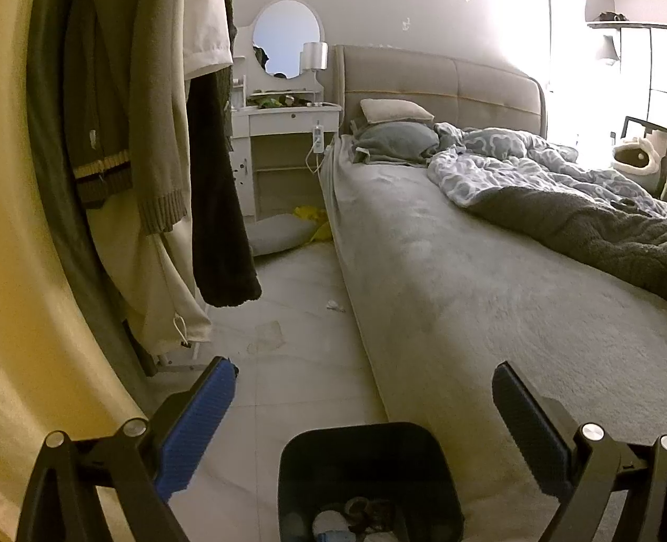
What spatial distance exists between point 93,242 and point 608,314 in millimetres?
868

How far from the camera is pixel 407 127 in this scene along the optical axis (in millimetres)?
1344

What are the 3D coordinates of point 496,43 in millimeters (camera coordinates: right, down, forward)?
(1113, -1617, 1646)

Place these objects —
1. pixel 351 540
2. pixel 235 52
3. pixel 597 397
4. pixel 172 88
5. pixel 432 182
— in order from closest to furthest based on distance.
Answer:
pixel 597 397
pixel 172 88
pixel 351 540
pixel 432 182
pixel 235 52

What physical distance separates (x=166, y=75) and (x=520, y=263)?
2.054 ft

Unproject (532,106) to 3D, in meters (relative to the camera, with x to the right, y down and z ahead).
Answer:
(1.369, -1.167, 1.738)

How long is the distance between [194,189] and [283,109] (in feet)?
3.832

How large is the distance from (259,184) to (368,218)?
1.155m

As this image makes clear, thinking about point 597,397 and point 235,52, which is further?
point 235,52

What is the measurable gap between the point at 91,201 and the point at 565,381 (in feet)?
2.157

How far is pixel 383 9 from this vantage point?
59.57 inches

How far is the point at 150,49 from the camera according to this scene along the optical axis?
0.283m

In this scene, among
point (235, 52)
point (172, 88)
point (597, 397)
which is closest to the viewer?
point (597, 397)

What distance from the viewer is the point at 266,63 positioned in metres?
1.605

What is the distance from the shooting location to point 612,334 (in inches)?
12.50

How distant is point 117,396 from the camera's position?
43.6cm

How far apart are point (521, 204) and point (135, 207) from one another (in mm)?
716

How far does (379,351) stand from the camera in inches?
27.16

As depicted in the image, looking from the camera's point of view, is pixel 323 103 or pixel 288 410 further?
pixel 323 103

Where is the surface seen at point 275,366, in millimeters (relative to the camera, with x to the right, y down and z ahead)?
(-170, 273, 893)

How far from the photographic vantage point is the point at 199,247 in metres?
0.613

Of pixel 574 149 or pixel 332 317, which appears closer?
pixel 332 317

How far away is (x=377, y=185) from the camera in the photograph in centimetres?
97.1
